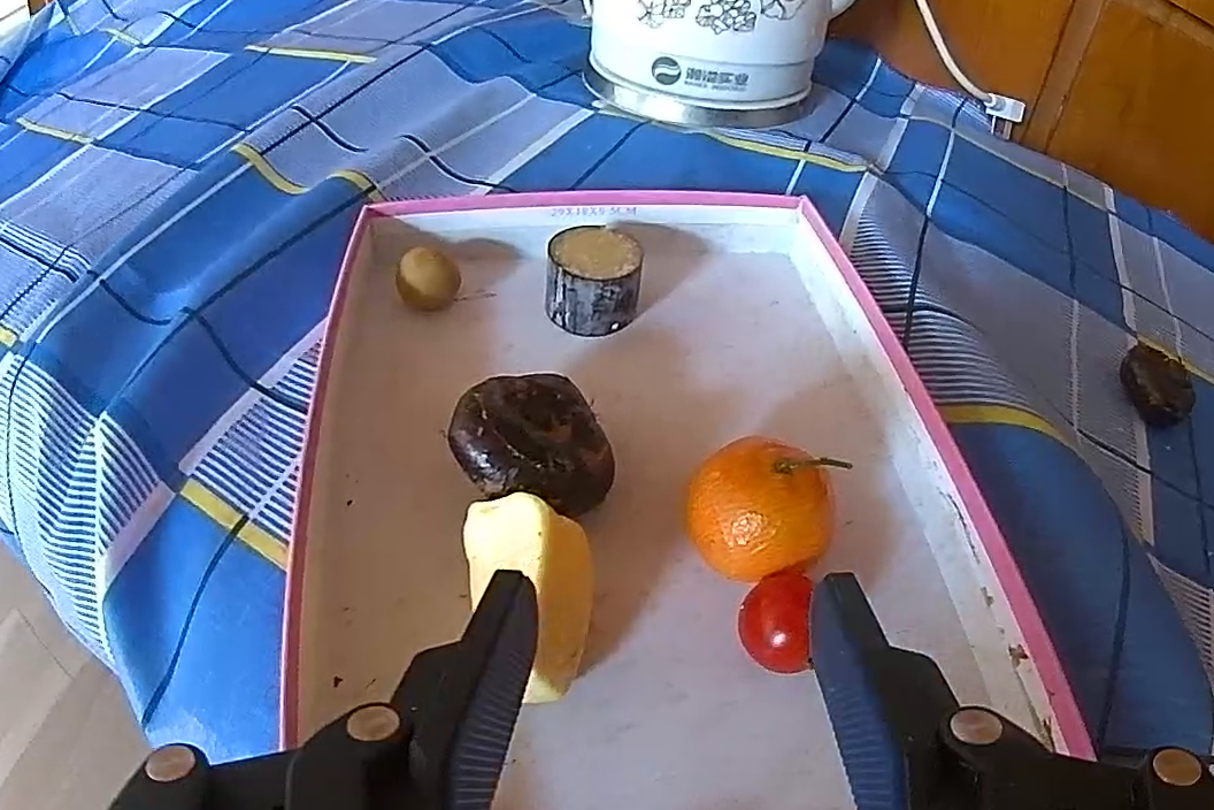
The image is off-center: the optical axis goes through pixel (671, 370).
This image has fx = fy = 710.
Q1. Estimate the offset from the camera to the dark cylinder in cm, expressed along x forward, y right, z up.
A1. (24.1, -2.6, 4.2)

